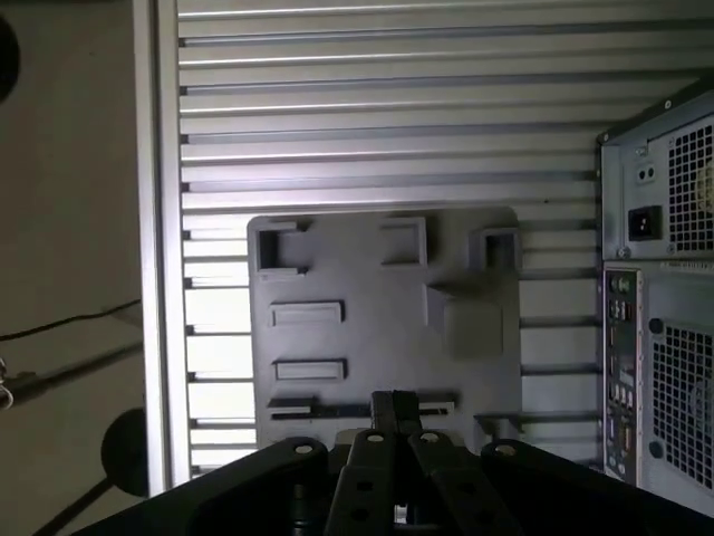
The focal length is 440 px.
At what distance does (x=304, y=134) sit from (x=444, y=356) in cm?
21.4

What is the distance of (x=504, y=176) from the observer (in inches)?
14.04

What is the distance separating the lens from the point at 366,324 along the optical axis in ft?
1.164

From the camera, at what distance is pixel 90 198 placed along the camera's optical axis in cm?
117.3

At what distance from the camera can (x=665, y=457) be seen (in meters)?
0.277

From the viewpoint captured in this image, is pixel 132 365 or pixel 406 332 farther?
pixel 132 365

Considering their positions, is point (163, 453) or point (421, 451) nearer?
point (421, 451)

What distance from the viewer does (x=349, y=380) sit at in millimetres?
356

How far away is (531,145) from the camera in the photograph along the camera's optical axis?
0.355m

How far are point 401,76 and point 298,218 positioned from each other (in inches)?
5.59

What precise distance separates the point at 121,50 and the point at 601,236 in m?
1.285

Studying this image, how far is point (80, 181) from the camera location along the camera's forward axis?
3.847ft

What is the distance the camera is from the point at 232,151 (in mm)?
363

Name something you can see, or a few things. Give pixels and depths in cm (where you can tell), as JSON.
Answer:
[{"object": "power socket", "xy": [644, 223], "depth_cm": 31.5}, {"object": "grey holder tray", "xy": [368, 280], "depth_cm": 35.4}, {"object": "thin dark strip", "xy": [336, 410], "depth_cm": 35.4}, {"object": "thin black cable", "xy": [67, 321]}, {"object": "computer case", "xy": [658, 336], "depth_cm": 28.2}]

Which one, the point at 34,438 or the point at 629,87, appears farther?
the point at 34,438

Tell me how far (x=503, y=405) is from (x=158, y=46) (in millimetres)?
409

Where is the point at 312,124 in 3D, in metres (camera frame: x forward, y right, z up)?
(0.360, -0.037, 0.121)

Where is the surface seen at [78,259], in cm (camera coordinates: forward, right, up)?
(118.1, -75.4, 3.6)
